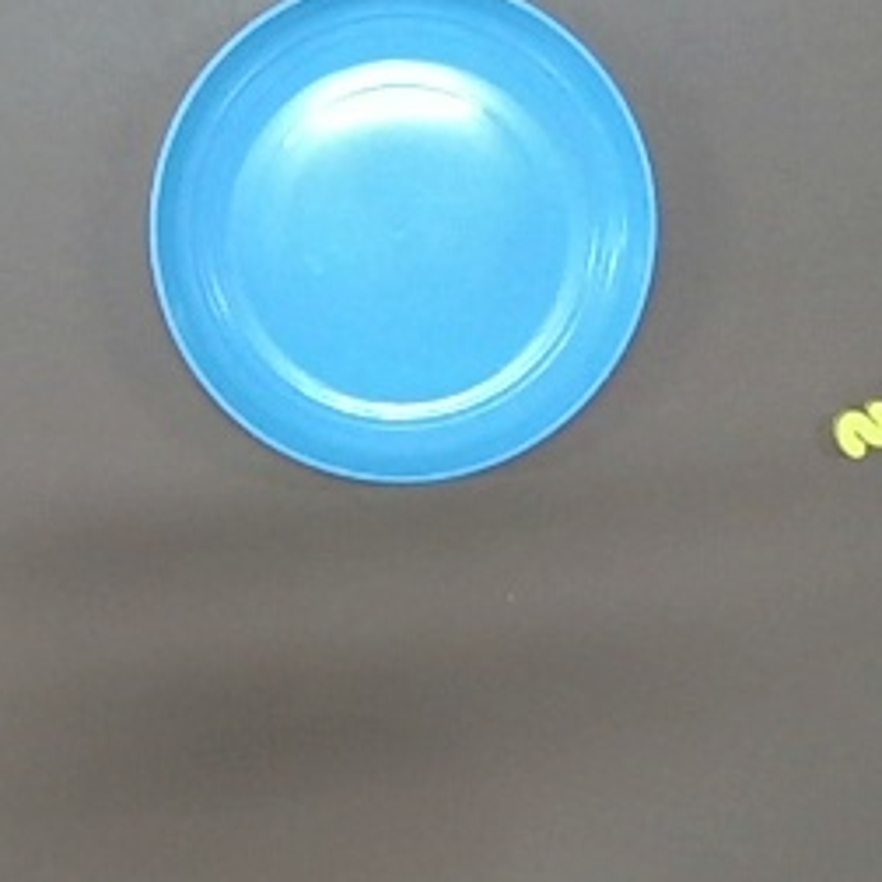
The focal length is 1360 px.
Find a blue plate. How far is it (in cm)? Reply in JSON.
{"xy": [407, 218], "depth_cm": 54.5}
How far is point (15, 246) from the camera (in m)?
0.553
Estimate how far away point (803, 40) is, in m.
0.538
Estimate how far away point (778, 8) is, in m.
0.536
